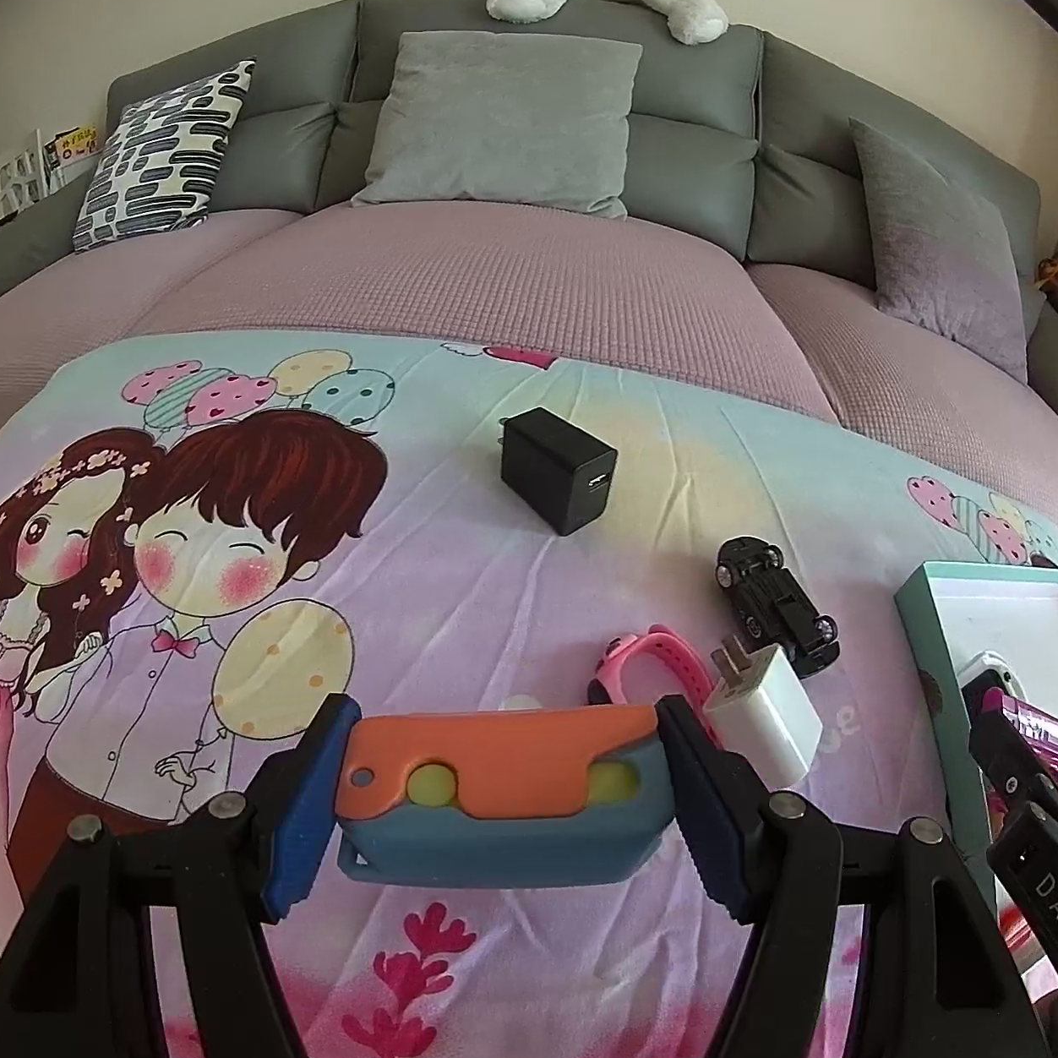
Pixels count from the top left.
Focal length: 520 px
In standard pixel coordinates, does the orange-and-blue block at (499, 794) have a smaller x-coordinate than the black toy car at (777, 604)? yes
Which way do you tap the black toy car at (777, 604), right or left in this view, to open the gap between it and the orange-and-blue block at (499, 794)? right
Is the claim 'the orange-and-blue block at (499, 794) is nearer the camera than the black charger at (558, 483)' true? yes
If you crop this photo from the bottom edge upward, is the black toy car at (777, 604) the last of the two to be cut away, compared with the orange-and-blue block at (499, 794)? yes
